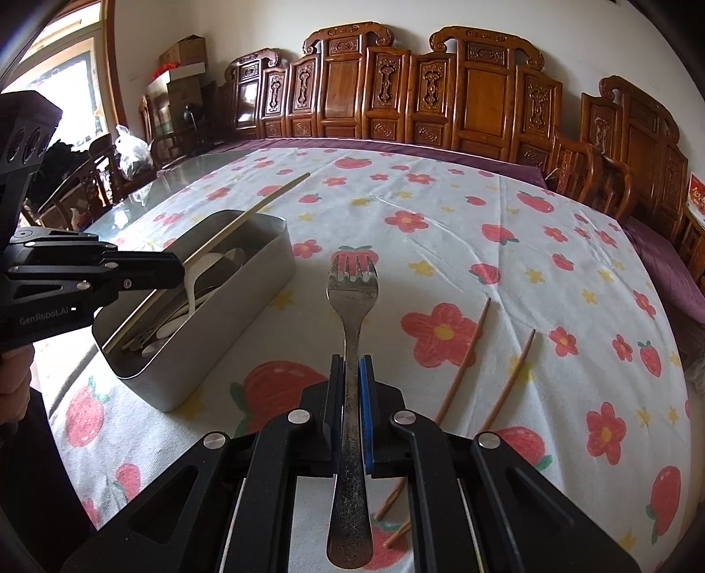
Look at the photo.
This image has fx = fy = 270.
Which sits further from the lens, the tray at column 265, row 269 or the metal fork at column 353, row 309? tray
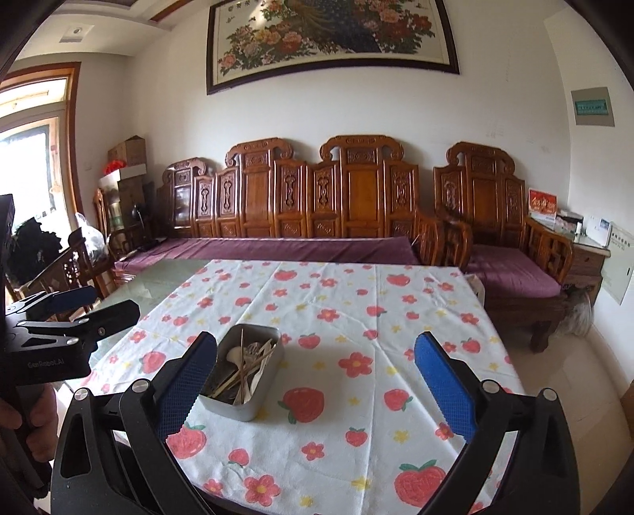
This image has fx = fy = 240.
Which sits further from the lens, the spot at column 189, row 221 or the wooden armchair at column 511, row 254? spot at column 189, row 221
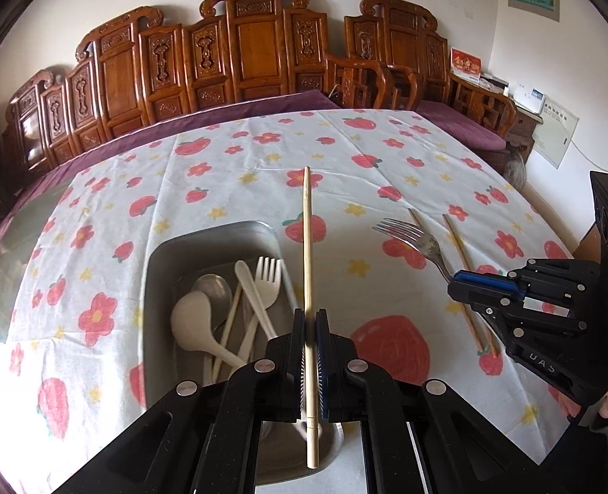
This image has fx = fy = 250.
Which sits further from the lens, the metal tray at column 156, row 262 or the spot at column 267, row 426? metal tray at column 156, row 262
